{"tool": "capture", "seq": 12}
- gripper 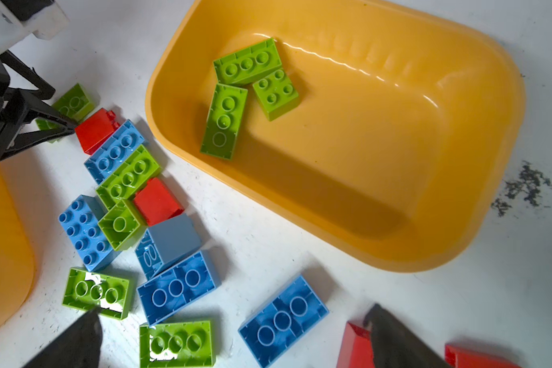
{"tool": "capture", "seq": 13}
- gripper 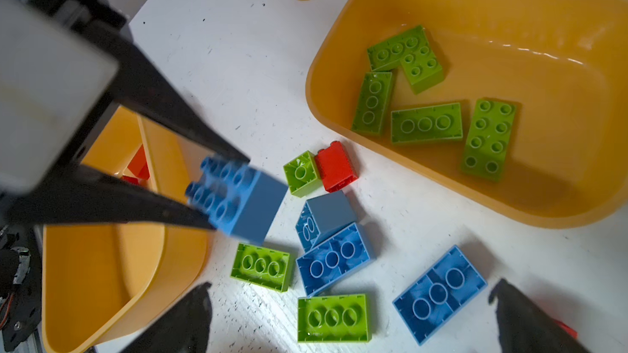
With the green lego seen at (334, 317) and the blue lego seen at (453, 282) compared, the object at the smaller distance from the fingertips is the blue lego.
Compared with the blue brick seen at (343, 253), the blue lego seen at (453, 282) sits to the right in the photo.
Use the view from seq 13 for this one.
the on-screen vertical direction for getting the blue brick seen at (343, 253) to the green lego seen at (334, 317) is down
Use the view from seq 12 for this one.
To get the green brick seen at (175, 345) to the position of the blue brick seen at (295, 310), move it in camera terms 9.6 cm to the right, 3.7 cm up and 1.9 cm back.
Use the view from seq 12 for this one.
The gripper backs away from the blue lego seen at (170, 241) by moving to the right.
